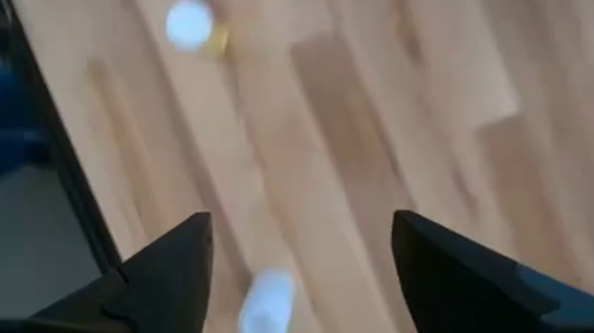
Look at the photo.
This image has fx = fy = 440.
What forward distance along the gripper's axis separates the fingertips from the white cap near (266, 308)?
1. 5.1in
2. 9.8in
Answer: 1
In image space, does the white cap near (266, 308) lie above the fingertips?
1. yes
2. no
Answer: 2
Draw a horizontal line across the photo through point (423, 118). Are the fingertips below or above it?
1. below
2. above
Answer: 1
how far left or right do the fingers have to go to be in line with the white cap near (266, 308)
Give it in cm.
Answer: left 1.2cm
